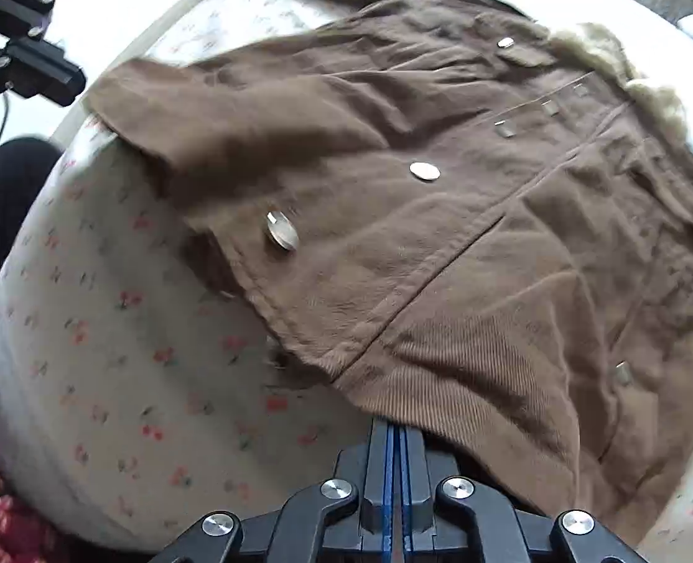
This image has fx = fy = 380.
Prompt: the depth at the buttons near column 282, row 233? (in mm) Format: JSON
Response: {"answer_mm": 166}

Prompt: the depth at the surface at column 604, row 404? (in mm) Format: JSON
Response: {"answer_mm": 176}

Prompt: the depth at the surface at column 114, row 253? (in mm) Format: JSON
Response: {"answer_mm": 197}

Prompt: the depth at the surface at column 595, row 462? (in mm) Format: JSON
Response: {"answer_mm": 171}

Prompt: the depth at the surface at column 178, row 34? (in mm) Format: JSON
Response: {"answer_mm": 311}

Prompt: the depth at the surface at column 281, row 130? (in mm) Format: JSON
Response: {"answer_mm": 193}

